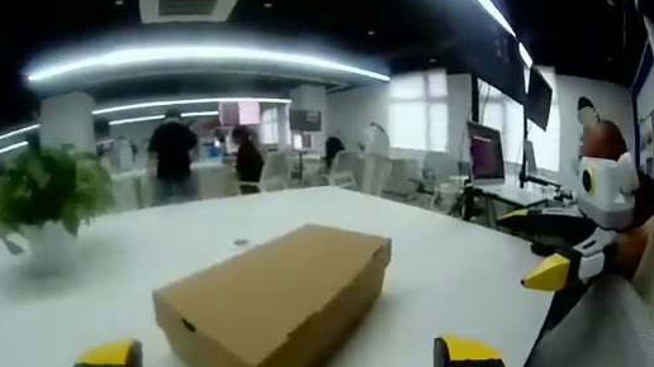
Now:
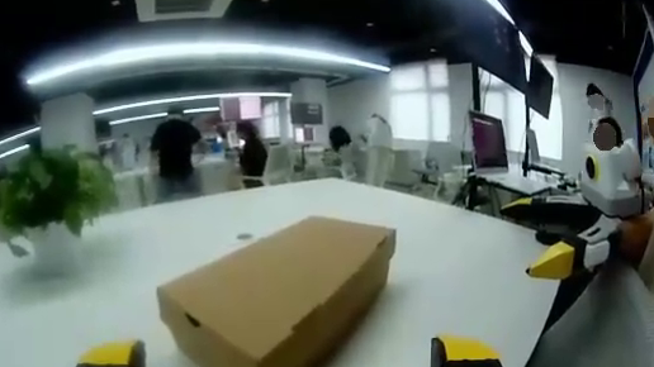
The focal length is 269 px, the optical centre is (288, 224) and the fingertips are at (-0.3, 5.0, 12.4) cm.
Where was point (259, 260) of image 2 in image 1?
[255, 266]
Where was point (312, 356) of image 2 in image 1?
[308, 362]
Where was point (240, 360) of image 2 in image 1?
[235, 366]
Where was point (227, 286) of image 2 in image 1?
[222, 293]
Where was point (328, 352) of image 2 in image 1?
[324, 359]
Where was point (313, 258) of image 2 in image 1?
[308, 268]
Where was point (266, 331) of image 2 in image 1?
[261, 337]
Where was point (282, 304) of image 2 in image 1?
[277, 310]
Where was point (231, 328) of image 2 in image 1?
[226, 334]
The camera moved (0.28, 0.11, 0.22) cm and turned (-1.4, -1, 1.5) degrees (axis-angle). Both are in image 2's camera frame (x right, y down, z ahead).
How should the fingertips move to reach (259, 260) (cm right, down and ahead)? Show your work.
Same point in image 1: (255, 266)
Lens distortion: small
Corrected for the turn = (255, 266) rotated by (1.4, 1, -1.5) degrees = (261, 260)
Shift in x = 261 − 259 = 2 px, too small to triangulate
Estimated depth ≈ 31.4 cm
Right of the camera = (x − centre x) × depth ÷ focal length = (259 − 288) × 31.4 ÷ 269 = -3.4 cm
Down from the camera = (y − centre y) × depth ÷ focal length = (260 − 224) × 31.4 ÷ 269 = 4.2 cm
From the fingertips = (right, down, depth) − fingertips = (-3.4, 4.2, 31.4) − (-0.3, 5.0, 12.4) = (-3.1, -0.8, 19.0) cm
Between the fingers? no
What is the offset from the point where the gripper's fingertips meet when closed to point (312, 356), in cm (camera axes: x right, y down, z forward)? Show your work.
Same point in image 1: (308, 362)
Lens distortion: too large to triangulate
Estimated depth ≈ 23.3 cm
Right of the camera ≈ 2.3 cm
Down from the camera ≈ 12.6 cm
From the fingertips = (right, down, depth) − fingertips = (2.3, 12.6, 23.3) − (-0.3, 5.0, 12.4) = (2.6, 7.6, 10.9) cm
Between the fingers? no
